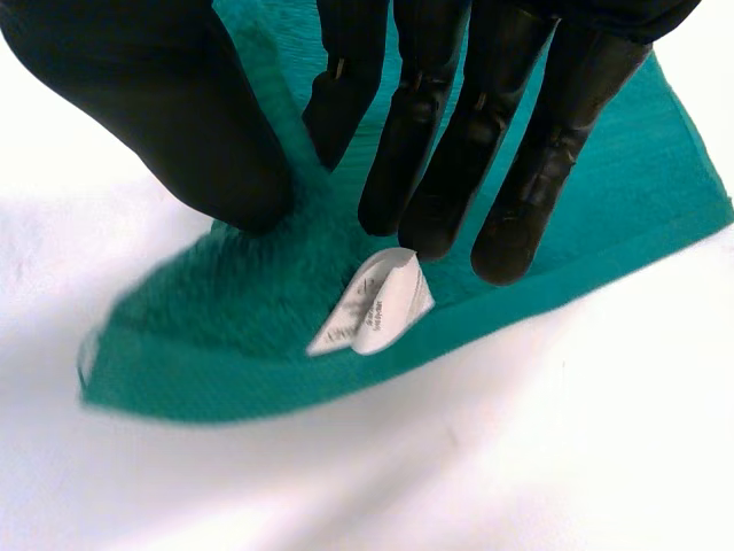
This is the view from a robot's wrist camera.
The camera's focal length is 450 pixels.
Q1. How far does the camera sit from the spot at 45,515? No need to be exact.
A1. Around 6 in

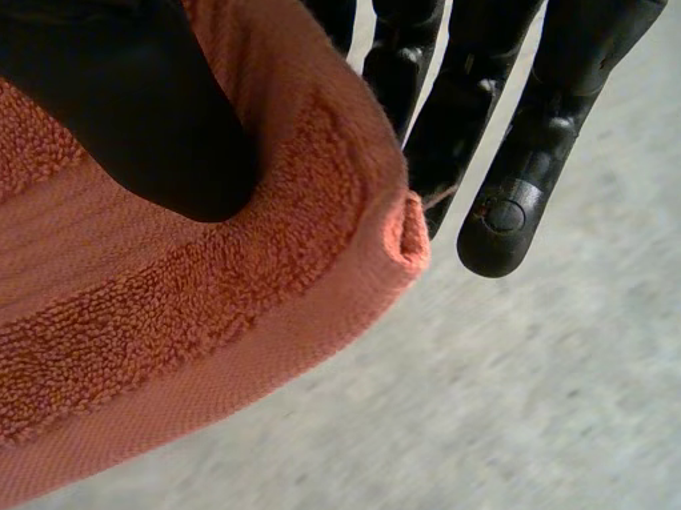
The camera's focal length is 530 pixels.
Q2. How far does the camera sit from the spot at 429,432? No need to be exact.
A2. Around 24 in

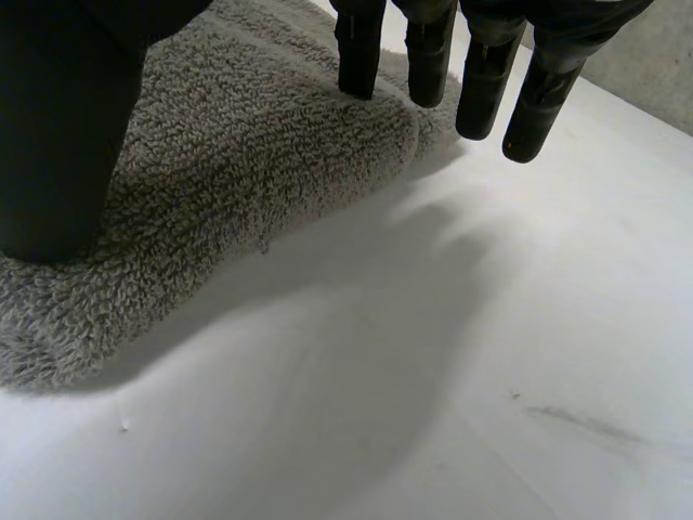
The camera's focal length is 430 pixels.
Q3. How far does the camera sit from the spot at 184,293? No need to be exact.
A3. Around 5 in

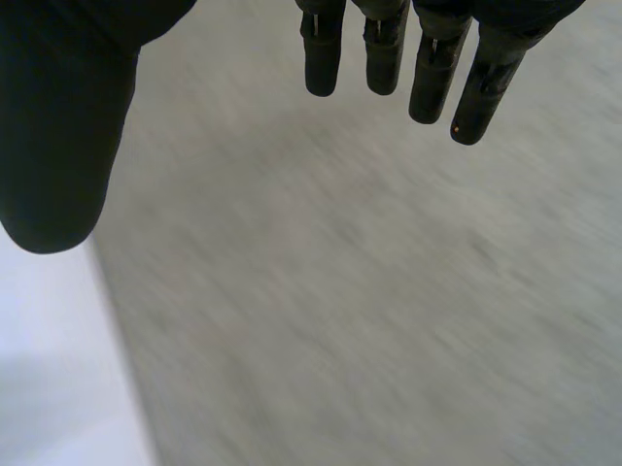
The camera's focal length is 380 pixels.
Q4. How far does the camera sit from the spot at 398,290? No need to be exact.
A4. Around 23 in

